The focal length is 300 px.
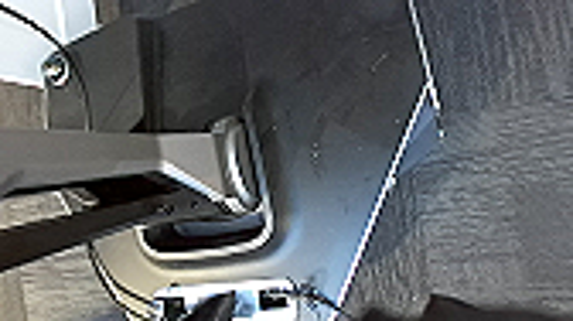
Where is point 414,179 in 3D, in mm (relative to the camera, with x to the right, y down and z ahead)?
(294, 35, 642)

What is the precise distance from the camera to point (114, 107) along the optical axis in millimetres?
514

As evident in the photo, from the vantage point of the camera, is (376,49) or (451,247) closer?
(376,49)

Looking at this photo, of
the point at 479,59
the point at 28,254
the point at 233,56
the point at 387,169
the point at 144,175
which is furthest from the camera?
the point at 479,59

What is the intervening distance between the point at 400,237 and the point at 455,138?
0.240m

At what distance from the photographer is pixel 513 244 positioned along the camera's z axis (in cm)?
59.1

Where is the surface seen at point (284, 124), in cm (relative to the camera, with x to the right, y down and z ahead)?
(0.9, -5.4, 41.7)

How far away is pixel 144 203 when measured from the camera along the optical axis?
254 millimetres

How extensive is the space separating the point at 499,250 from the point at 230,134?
59.9 centimetres

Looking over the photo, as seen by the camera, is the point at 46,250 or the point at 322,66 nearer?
the point at 46,250

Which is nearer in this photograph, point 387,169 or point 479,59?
point 387,169

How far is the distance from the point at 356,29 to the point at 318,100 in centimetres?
10.7

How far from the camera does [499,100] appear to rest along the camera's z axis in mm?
592

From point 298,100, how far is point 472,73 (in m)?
0.428

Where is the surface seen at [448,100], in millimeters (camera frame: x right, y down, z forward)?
(356, -131, 619)

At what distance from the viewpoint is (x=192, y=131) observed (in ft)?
1.600

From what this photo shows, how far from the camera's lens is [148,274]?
467 mm

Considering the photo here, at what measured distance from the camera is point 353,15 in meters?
0.399

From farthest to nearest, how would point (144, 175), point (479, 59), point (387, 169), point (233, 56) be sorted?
point (479, 59), point (233, 56), point (387, 169), point (144, 175)

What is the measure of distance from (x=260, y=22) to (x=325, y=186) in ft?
0.853

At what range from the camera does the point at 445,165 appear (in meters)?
0.624

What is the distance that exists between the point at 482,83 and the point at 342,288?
516mm

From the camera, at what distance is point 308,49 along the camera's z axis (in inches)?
16.34
